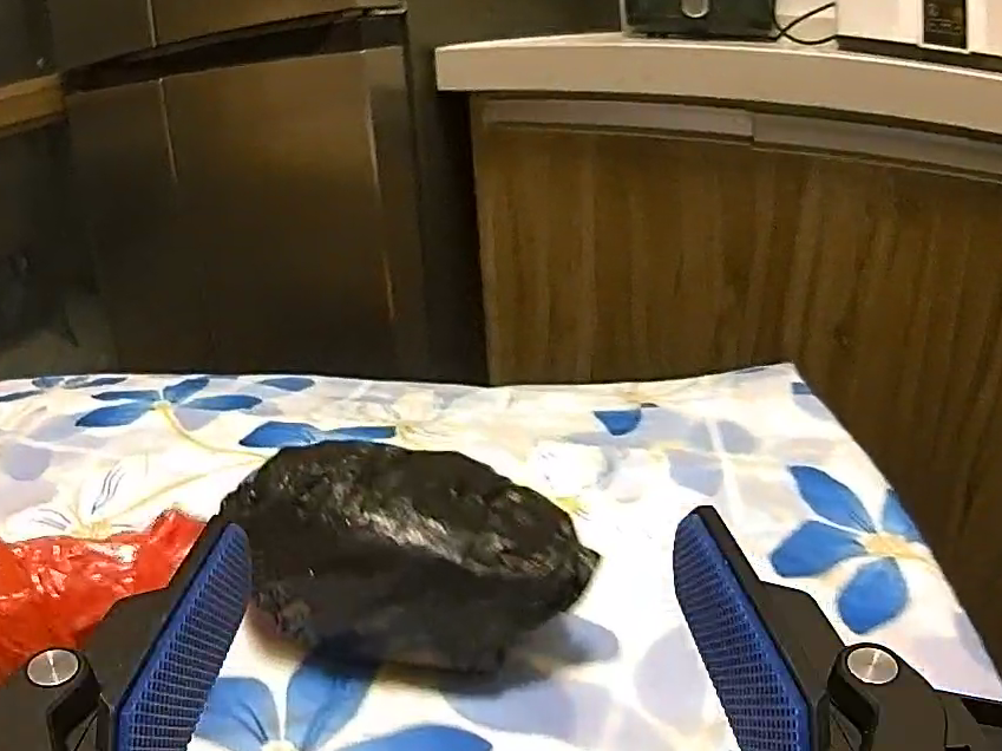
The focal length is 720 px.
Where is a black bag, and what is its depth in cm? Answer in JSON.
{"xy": [388, 553], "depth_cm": 17.8}
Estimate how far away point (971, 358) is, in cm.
56.4
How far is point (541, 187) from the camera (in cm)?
76.4
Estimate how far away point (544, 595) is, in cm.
17.9
